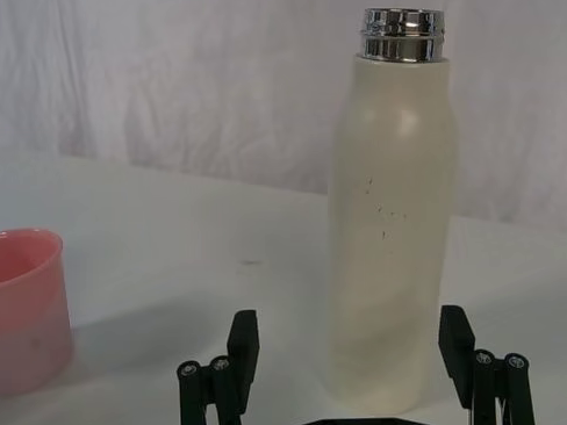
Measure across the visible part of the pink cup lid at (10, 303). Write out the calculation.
Real span ~ 10.1 cm
Endpoints: (2, 232), (20, 393)
Span in the image = sqrt((20 - 2)**2 + (393 - 232)**2) = 162 px
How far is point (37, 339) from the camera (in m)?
0.272
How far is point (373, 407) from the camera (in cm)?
26.4
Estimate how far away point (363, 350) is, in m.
0.248
